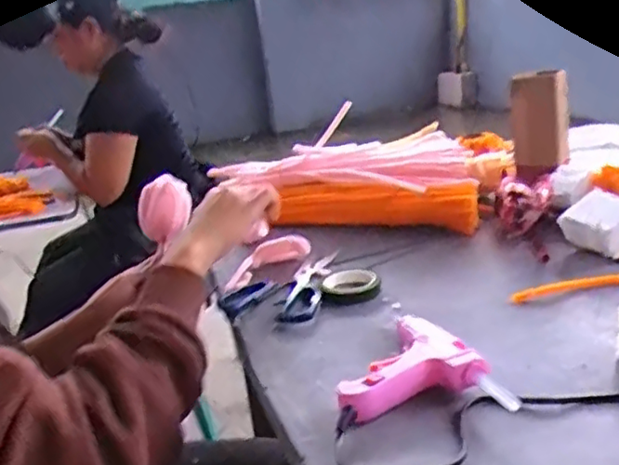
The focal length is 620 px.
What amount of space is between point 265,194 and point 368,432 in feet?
1.047

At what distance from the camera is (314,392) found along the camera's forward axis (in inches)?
18.39

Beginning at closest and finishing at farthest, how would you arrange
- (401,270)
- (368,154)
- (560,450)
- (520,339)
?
(560,450)
(520,339)
(401,270)
(368,154)

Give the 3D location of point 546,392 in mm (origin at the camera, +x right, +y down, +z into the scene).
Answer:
(163, 110, 430)

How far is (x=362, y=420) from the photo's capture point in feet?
1.368

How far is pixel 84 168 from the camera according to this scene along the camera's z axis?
4.650 ft

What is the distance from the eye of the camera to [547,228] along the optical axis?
69.1 cm

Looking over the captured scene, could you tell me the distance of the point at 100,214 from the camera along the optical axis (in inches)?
68.17

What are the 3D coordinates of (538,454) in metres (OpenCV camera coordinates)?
(0.138, 0.134, 0.377)

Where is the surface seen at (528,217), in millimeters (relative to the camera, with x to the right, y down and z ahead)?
(247, -17, 706)

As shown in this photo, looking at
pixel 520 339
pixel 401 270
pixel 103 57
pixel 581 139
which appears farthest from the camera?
pixel 103 57

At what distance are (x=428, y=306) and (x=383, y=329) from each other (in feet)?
0.175

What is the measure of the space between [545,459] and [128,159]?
49.04 inches

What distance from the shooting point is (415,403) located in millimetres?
437

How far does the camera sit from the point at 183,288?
0.623 m

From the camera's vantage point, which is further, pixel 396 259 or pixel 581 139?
pixel 581 139

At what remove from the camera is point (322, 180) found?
2.602 ft

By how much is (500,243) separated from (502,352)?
26.9 centimetres

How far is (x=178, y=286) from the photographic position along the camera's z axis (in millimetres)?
617

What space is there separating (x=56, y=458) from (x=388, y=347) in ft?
0.870

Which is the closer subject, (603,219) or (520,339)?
(520,339)

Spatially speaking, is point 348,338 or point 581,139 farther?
point 581,139

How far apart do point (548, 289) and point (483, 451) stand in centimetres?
22.5
